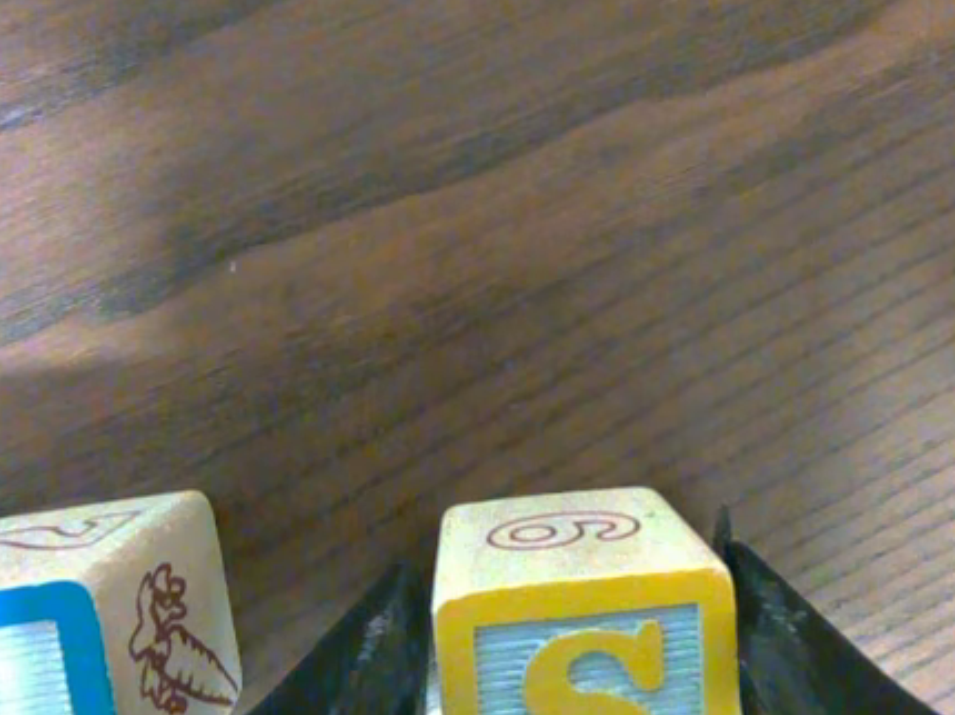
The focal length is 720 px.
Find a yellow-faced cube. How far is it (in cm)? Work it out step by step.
Position in the image: (585, 589)
Endpoints: (436, 623), (734, 623)
Apparent size = 734 − 436 = 298 px
Physical size ≈ 3.1 cm
Distance from the camera = focal length × physical size ÷ apparent size = 720 × 3.1 ÷ 298 = 7.5 cm
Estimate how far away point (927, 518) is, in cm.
10.6
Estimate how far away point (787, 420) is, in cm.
10.2
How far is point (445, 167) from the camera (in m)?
0.094
